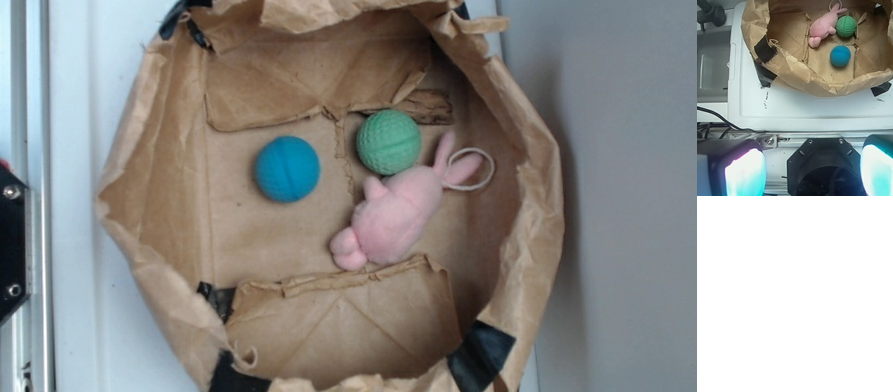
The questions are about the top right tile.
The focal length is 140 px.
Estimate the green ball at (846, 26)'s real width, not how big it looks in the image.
I'd put it at 4.1 cm.
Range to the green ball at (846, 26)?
Its depth is about 25.4 cm.
